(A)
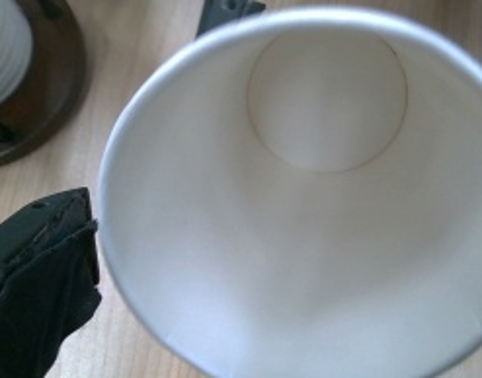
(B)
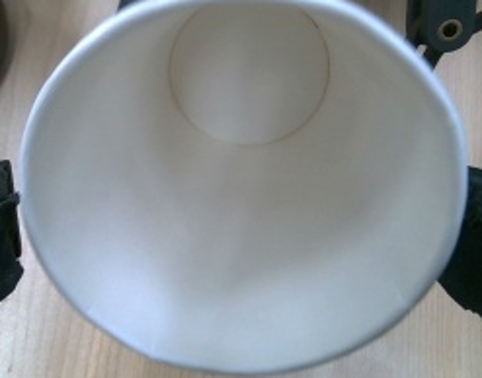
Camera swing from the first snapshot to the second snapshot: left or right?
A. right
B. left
A

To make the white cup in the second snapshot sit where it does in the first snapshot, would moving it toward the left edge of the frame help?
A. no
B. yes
A

